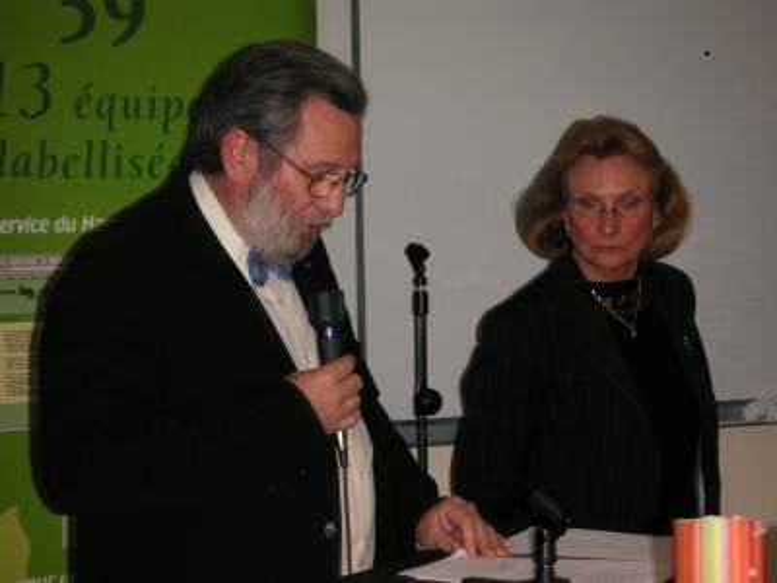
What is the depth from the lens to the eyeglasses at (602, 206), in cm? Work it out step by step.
Opposite edges: (569, 206), (647, 203)
Actual span parallel to the image plane ≈ 12.1 cm
Span in pixels = √((647 - 569)² + (206 - 203)²) = 78 px
Focal length ≈ 2490 px
Depth = focal length × actual span / span in pixels = 2490 × 12.1 / 78 = 386.3 cm
